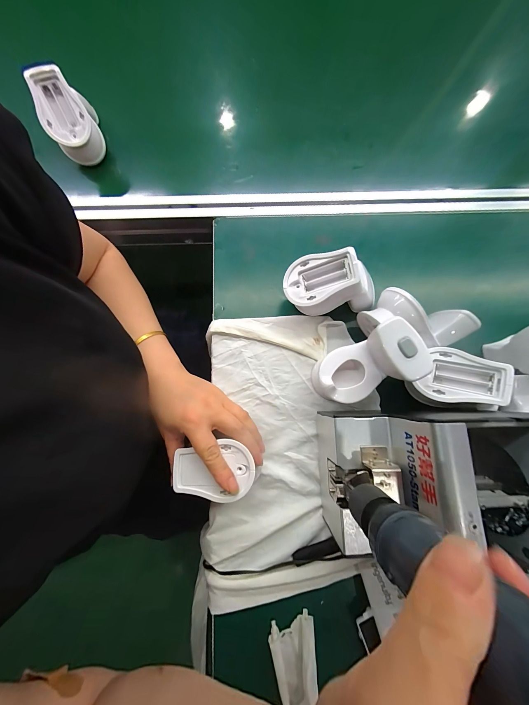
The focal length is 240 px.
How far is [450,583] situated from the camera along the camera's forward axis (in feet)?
0.28

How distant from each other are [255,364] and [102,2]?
1.10m

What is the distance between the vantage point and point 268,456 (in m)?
0.31

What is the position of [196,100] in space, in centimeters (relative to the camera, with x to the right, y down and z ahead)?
(-20.8, -76.7, 72.7)

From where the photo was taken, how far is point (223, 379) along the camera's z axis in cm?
32.5

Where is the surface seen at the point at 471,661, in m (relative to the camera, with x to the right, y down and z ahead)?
(0.065, 0.097, 0.075)

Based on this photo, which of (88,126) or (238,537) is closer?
(238,537)

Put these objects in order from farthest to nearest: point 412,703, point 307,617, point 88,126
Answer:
point 88,126 → point 307,617 → point 412,703

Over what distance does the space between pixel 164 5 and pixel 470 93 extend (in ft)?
4.52

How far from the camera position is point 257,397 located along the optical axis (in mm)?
322

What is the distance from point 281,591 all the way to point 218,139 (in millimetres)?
1201

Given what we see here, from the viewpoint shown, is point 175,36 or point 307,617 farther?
point 175,36

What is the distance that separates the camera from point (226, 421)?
264mm

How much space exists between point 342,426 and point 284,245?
353 mm

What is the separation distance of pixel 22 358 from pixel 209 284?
93.2 cm

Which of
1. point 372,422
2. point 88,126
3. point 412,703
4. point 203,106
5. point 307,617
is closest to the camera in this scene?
point 412,703

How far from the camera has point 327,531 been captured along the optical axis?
0.29 metres

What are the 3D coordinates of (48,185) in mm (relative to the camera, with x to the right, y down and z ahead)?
(-191, -148, 212)

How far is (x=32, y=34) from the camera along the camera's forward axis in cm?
69.4

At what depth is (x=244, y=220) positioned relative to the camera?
1.367ft

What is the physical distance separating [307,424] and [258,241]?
1.141 ft

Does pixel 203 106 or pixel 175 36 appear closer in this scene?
pixel 175 36

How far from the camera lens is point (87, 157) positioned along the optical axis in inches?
14.61
